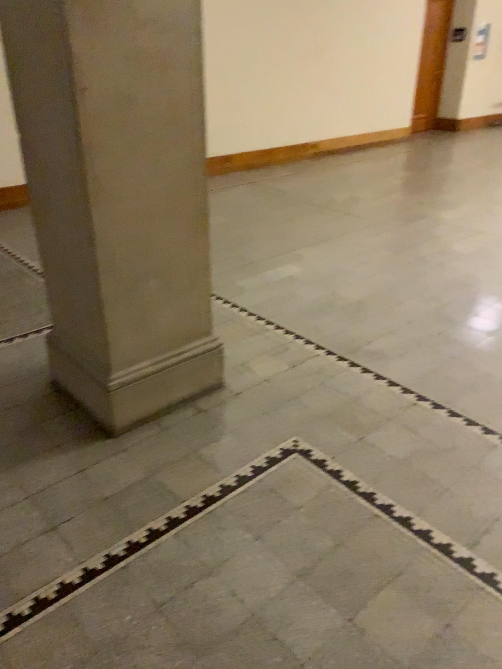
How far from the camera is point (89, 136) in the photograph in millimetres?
1874

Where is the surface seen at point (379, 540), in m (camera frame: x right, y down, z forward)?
(0.43, 0.72, 1.85)

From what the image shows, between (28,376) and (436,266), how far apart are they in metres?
2.93

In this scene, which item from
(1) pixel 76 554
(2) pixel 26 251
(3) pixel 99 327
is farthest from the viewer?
(2) pixel 26 251

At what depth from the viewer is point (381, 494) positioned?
205cm

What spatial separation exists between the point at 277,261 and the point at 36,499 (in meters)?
2.63

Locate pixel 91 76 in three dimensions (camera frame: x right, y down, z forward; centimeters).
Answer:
(-51, -81, 178)

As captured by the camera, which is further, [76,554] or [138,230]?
[138,230]

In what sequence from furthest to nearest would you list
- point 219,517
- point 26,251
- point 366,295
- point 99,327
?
point 26,251 > point 366,295 > point 99,327 > point 219,517

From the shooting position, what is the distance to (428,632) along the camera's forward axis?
1.57m

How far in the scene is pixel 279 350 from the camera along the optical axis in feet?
9.84

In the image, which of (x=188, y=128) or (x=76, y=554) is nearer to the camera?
(x=76, y=554)

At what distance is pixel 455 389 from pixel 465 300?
1.12 metres

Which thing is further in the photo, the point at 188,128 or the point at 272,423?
the point at 272,423

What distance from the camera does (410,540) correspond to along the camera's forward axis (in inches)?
72.8

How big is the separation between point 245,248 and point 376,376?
6.52ft

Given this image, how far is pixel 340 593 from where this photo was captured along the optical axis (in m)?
1.68

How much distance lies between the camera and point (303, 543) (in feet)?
6.06

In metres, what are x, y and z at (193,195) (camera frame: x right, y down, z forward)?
(-0.22, -0.52, 2.20)

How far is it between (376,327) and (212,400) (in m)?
1.19

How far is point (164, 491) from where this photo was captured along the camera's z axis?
2062 mm

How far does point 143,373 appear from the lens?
92.7 inches

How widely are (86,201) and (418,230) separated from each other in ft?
11.5
